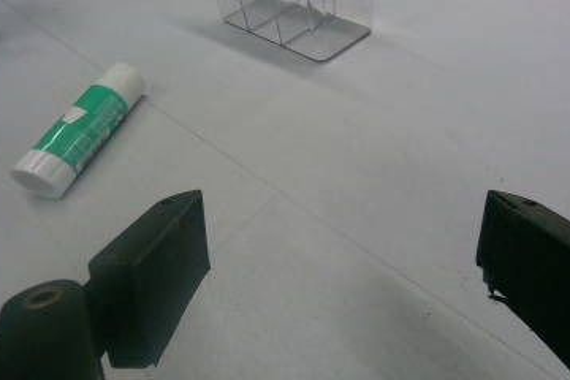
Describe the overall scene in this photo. Two dark gripper fingers reach in from the lower left and right over a pale surface marked with thin lines. A green and white tube lies on its side at the left, and the lower part of a clear plastic container with dividers shows at the top.
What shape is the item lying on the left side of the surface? It is a cylinder.
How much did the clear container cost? The photo can't tell us what the container cost.
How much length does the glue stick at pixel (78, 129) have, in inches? My estimate is 3.8 in.
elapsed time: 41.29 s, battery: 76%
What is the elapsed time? The elapsed time is 41.29 s.
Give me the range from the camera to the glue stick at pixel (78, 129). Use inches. 7.6 in or so.
